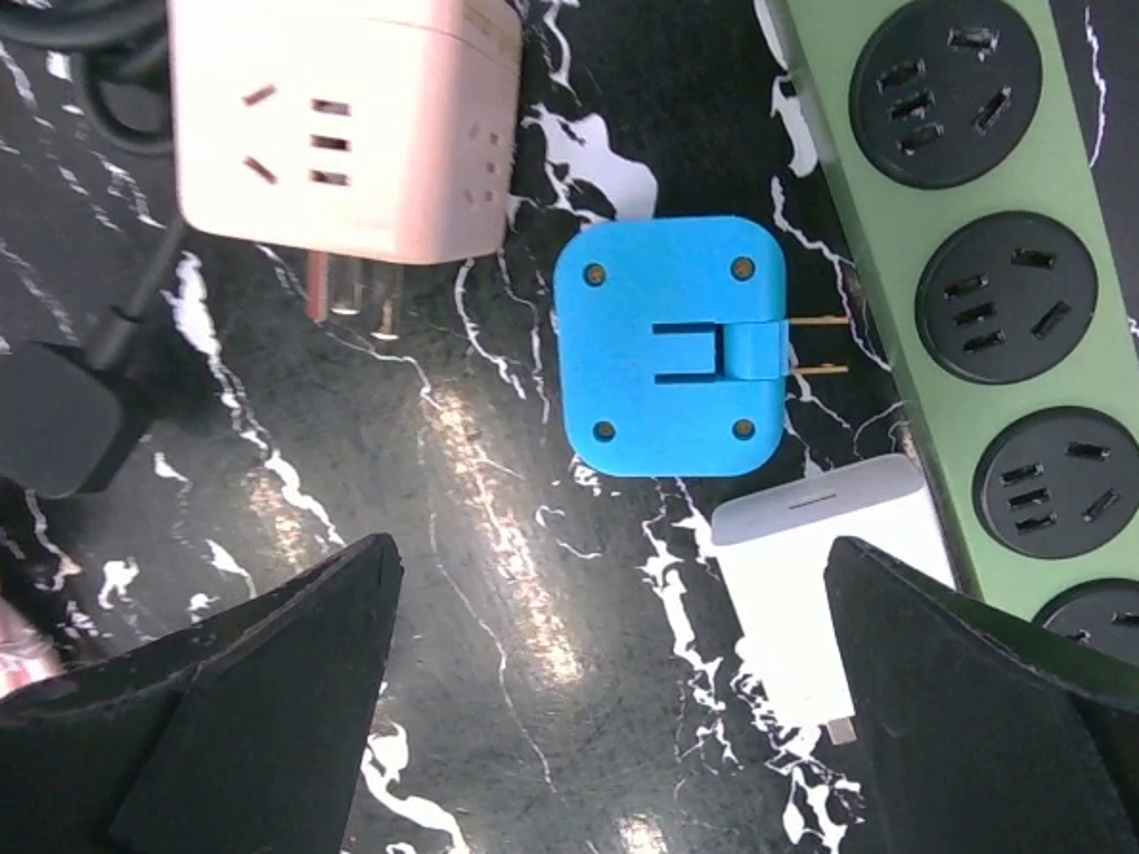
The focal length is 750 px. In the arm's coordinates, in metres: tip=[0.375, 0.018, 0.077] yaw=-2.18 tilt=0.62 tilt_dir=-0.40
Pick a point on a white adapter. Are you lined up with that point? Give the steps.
White adapter: pixel (347, 115)
Where the gripper would land, going straight down: (641, 478)
Offset right in the image ≈ -0.050 m
Offset up in the image ≈ 0.082 m
Image right, in the arm's axes = (cos(yaw), sin(yaw)) = (cos(-2.18), sin(-2.18)) = (-0.572, -0.820)
Image up, in the arm's axes = (-sin(yaw), cos(yaw)) = (0.820, -0.572)
Move = offset right · image right + offset up · image up = -0.050 · (-0.572, -0.820) + 0.082 · (0.820, -0.572) = (0.096, -0.006) m
Goal = tip + move = (0.375, 0.018) + (0.096, -0.006) = (0.471, 0.012) m
Distance to move = √(0.096² + (-0.006)²) = 0.096 m
Lined up (within 0.02 m)? 0.096 ≥ 0.02, so no
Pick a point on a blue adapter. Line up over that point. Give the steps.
Blue adapter: pixel (674, 351)
Where the gripper would land, going straight down: (641, 478)
Offset right in the image ≈ 0.009 m
Offset up in the image ≈ 0.033 m
Image right, in the arm's axes = (cos(yaw), sin(yaw)) = (cos(-2.18), sin(-2.18)) = (-0.572, -0.820)
Image up, in the arm's axes = (-sin(yaw), cos(yaw)) = (0.820, -0.572)
Move = offset right · image right + offset up · image up = 0.009 · (-0.572, -0.820) + 0.033 · (0.820, -0.572) = (0.022, -0.026) m
Goal = tip + move = (0.375, 0.018) + (0.022, -0.026) = (0.397, -0.008) m
Distance to move = √(0.022² + (-0.026)²) = 0.034 m
Lined up before the move (within 0.02 m)? 0.034 ≥ 0.02, so no
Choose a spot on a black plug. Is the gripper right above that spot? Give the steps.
Black plug: pixel (73, 416)
Where the gripper would land, going straight down: (641, 478)
Offset right in the image ≈ -0.147 m
Offset up in the image ≈ 0.017 m
Image right, in the arm's axes = (cos(yaw), sin(yaw)) = (cos(-2.18), sin(-2.18)) = (-0.572, -0.820)
Image up, in the arm's axes = (-sin(yaw), cos(yaw)) = (0.820, -0.572)
Move = offset right · image right + offset up · image up = -0.147 · (-0.572, -0.820) + 0.017 · (0.820, -0.572) = (0.098, 0.111) m
Goal = tip + move = (0.375, 0.018) + (0.098, 0.111) = (0.473, 0.129) m
Distance to move = √(0.098² + 0.111²) = 0.148 m
Lined up (within 0.02 m)? 0.148 ≥ 0.02, so no
